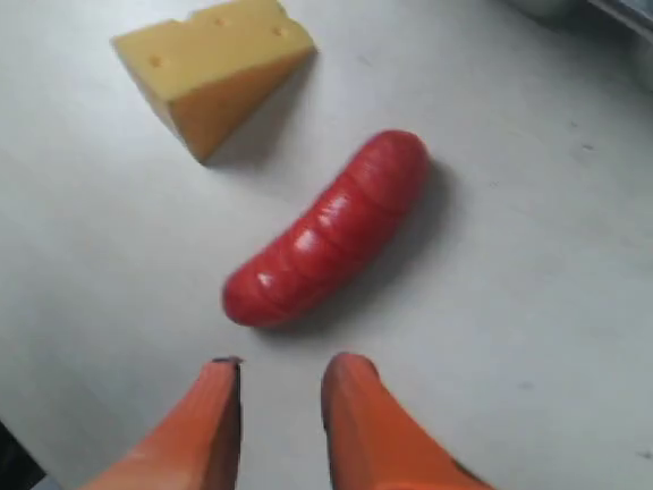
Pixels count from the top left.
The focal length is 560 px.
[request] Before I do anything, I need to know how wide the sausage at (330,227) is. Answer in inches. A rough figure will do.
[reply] Around 1 inch, I'd say.
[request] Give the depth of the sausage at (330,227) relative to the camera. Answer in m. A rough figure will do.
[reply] The camera is 0.19 metres from the sausage at (330,227).
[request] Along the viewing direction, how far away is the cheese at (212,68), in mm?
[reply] Its depth is about 199 millimetres.
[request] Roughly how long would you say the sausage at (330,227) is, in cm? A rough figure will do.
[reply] My estimate is 9 centimetres.
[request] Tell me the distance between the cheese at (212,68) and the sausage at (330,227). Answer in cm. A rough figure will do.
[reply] Just about 7 centimetres.
